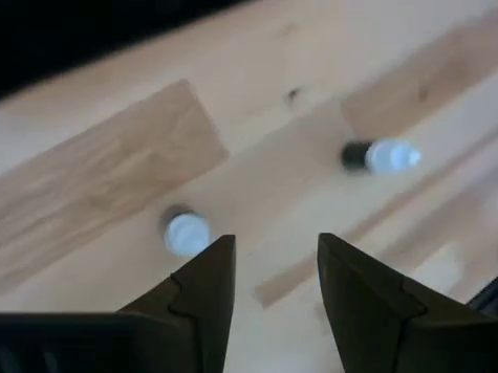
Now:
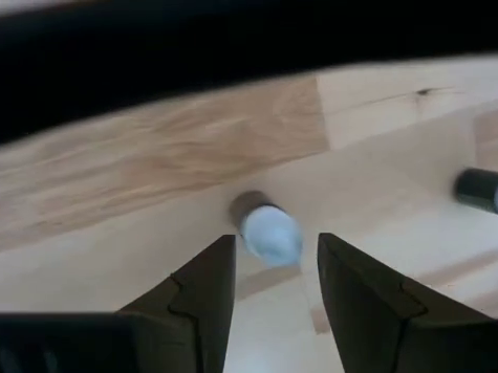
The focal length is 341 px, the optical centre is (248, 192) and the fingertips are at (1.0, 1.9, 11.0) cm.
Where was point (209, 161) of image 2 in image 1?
[134, 190]
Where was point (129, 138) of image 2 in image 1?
[65, 187]
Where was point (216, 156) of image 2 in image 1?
[139, 185]
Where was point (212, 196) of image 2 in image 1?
[142, 218]
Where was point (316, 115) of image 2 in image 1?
[210, 133]
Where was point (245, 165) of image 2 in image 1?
[163, 186]
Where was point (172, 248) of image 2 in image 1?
[121, 269]
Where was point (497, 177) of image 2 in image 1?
[366, 146]
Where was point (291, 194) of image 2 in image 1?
[208, 200]
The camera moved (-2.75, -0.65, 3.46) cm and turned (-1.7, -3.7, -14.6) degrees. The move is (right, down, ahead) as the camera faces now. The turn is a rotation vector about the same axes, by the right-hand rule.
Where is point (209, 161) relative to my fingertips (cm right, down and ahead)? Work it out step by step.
Same point in image 1: (134, 190)
Lens distortion: small
Corrected for the turn = (134, 190) rotated by (1.7, 3.7, 14.6) degrees = (163, 155)
Disparity in x = 163 - 209 = -46 px
Pixels from centre = 163 - 248 = -85 px
Depth = (focal length × move right - pixels from centre × move ahead) / disparity = (341 × (-2.75) - (-85) × 3.46) / (-46) = (-937.75 - (-294.1)) / (-46) = -643.65 / (-46) = 14.0 cm
Right of the camera = (x - centre x) × depth / focal length = (209 - 248) × 14.0 / 341 = -1.6 cm
Down from the camera = (y - centre y) × depth / focal length = (161 - 192) × 14.0 / 341 = -1.3 cm
From the fingertips = (right, down, depth) - fingertips = (-1.6, -1.3, 14.0) - (1.0, 1.9, 11.0) = (-2.6, -3.2, 3.0) cm
If I closed now, would that point be between the fingertips? no
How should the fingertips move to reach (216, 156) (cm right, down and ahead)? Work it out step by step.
Same point in image 1: (139, 185)
Lens distortion: small
Corrected for the turn = (139, 185) rotated by (1.7, 3.7, 14.6) degrees = (169, 151)
Disparity in x = 169 - 216 = -47 px
Pixels from centre = 169 - 248 = -79 px
Depth = (focal length × move right - pixels from centre × move ahead) / disparity = (341 × (-2.75) - (-79) × 3.46) / (-47) = (-937.75 - (-273.34)) / (-47) = -664.41 / (-47) = 14.1 cm
Right of the camera = (x - centre x) × depth / focal length = (216 - 248) × 14.1 / 341 = -1.3 cm
Down from the camera = (y - centre y) × depth / focal length = (156 - 192) × 14.1 / 341 = -1.5 cm
From the fingertips = (right, down, depth) - fingertips = (-1.3, -1.5, 14.1) - (1.0, 1.9, 11.0) = (-2.3, -3.4, 3.1) cm
If I closed now, would that point be between the fingertips? no
